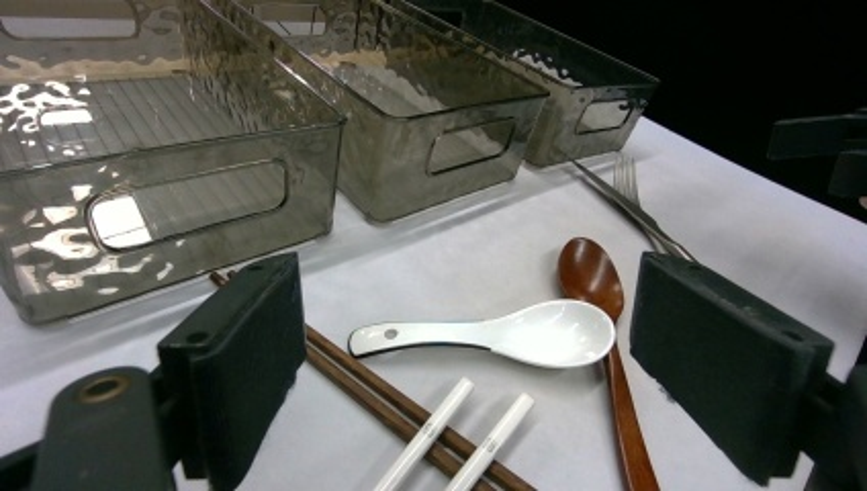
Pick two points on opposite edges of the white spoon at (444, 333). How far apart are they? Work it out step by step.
Real size ≈ 13.6 cm
Opposite edges: (352, 333), (614, 333)
Size in the image = 614 - 352 = 262 px
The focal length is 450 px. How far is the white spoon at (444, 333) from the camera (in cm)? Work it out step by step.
Depth = focal length × real size / size in the image = 450 × 13.6 / 262 = 23.4 cm
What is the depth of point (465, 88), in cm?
40.9
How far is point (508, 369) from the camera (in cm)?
22.6
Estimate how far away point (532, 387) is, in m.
0.22
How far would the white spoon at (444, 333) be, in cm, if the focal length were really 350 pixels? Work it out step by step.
Depth = focal length × real size / size in the image = 350 × 13.6 / 262 = 18.2 cm
